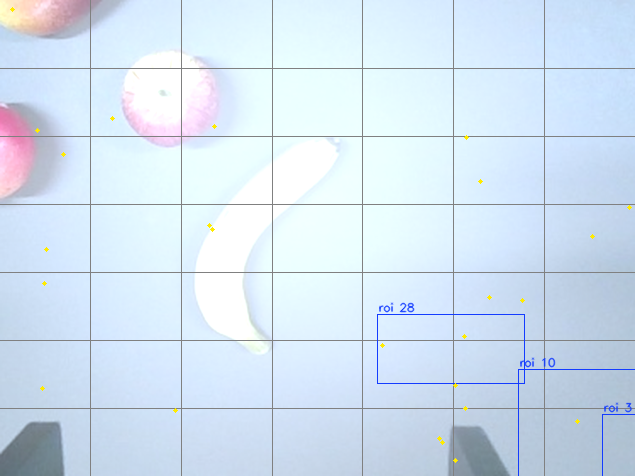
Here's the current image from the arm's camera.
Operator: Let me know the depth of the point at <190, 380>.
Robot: ~58.0 centimeters
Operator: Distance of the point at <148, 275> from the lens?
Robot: ~56.4 centimeters
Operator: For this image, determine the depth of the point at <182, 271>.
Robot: ~56.4 centimeters
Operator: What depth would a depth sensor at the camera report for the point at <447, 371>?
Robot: ~57.8 centimeters
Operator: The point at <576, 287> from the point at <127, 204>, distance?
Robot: ~38.8 centimeters
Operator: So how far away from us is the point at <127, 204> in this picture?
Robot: ~55.3 centimeters
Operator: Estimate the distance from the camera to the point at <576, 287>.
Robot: ~56.5 centimeters
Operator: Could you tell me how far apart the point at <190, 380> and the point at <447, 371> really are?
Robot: ~22.5 centimeters
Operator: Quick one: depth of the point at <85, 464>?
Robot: ~59.4 centimeters
